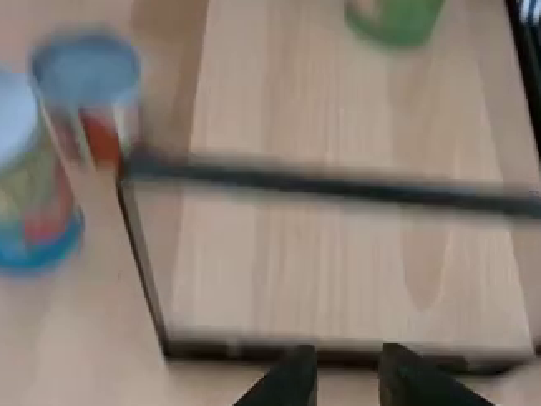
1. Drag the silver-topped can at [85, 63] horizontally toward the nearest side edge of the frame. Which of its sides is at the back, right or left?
right
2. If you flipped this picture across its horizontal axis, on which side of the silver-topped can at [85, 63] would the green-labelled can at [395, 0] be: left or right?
right
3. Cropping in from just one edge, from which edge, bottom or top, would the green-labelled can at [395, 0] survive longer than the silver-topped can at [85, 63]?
bottom
